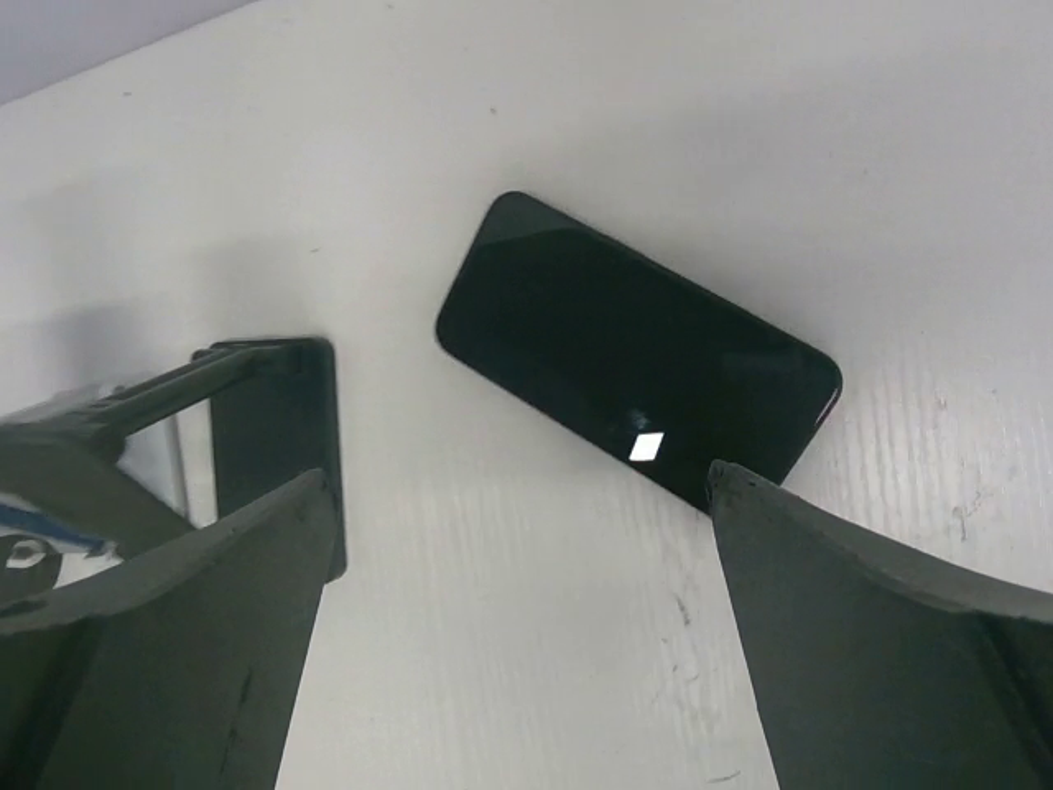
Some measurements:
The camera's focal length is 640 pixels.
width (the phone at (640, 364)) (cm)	7
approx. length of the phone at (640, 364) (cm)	15
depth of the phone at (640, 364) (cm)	24
